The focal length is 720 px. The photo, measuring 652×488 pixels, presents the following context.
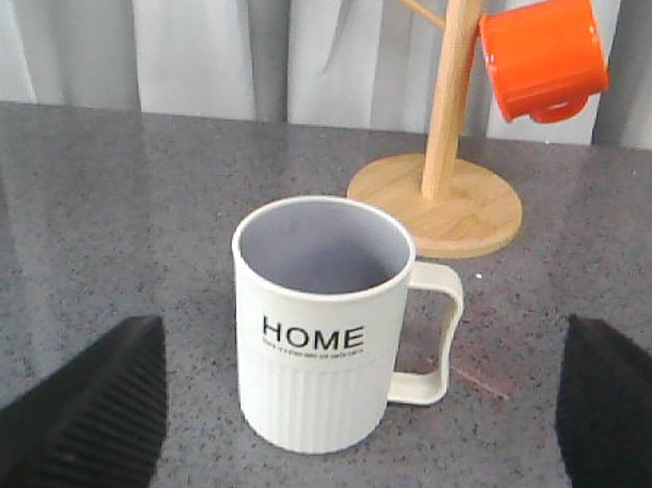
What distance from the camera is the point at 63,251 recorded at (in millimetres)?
476

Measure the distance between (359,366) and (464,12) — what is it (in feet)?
0.828

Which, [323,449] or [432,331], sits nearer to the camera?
[323,449]

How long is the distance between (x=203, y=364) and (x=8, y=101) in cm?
39.0

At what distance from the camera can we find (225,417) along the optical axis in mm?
371

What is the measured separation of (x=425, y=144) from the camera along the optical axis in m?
0.634

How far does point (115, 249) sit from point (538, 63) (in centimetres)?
29.9

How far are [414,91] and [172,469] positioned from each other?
0.405 metres

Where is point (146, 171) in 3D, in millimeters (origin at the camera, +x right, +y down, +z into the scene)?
(-140, -57, 567)

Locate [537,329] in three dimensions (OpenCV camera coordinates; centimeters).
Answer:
(12.8, 5.2, 43.4)

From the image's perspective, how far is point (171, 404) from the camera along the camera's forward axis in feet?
1.233

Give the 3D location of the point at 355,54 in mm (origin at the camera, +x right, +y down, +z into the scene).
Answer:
(25, -164, 610)

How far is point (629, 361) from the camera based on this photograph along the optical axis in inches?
3.81

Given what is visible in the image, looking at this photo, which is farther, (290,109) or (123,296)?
(290,109)

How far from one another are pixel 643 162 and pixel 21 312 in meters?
0.509

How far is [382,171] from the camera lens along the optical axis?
56.3 centimetres

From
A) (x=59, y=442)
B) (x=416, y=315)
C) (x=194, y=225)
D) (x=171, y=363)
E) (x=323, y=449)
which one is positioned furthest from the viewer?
(x=194, y=225)

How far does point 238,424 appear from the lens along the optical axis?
1.205 feet

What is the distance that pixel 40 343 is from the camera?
407mm

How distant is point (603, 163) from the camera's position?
2.033 ft

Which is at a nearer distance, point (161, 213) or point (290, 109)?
point (161, 213)

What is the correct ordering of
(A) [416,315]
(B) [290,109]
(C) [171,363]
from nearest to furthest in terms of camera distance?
1. (C) [171,363]
2. (A) [416,315]
3. (B) [290,109]

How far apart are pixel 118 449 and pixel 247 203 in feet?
1.450
